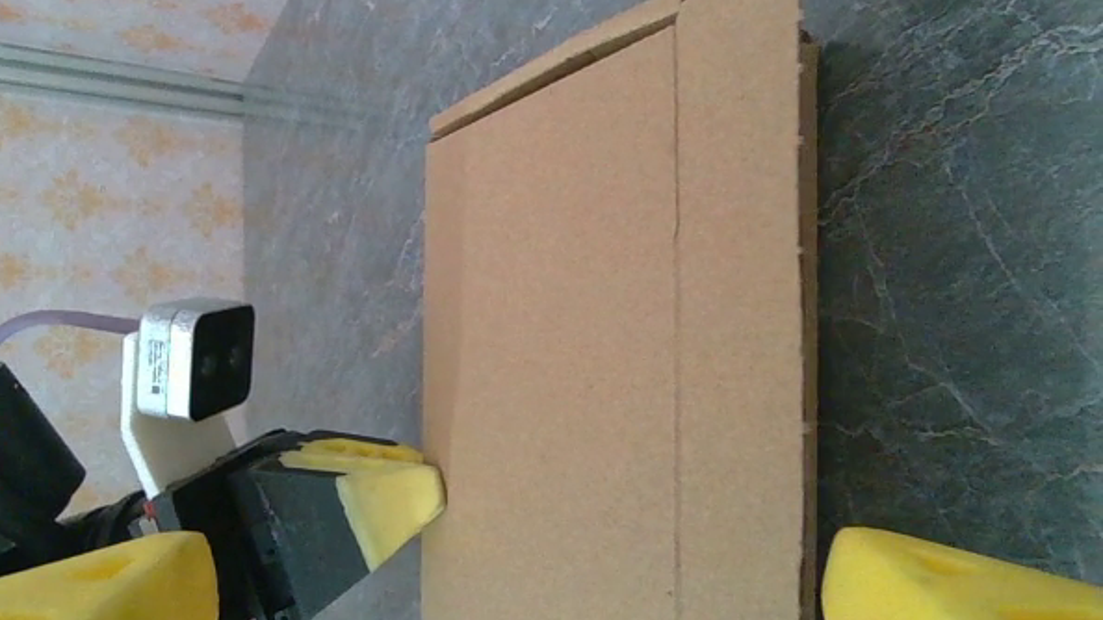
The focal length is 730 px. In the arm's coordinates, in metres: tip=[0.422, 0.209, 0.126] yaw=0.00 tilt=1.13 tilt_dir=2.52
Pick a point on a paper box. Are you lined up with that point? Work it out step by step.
Paper box: pixel (621, 370)
Going straight down, the gripper lands at: (967, 491)
Offset right in the picture ~ -0.059 m
Offset up in the picture ~ 0.024 m
Picture right, in the arm's axes = (cos(yaw), sin(yaw)) = (cos(0.00), sin(0.00)) = (1.000, 0.000)
Picture up, in the arm's axes = (-sin(yaw), cos(yaw)) = (0.000, 1.000)
Move = offset right * picture right + offset up * picture up = -0.059 * (1.000, 0.000) + 0.024 * (0.000, 1.000) = (-0.059, 0.024) m
Goal = tip + move = (0.422, 0.209) + (-0.059, 0.024) = (0.363, 0.233) m
Distance to move = sqrt((-0.059)**2 + 0.024**2) = 0.064 m
Lined up (within 0.02 m)? 0.064 >= 0.02, so no
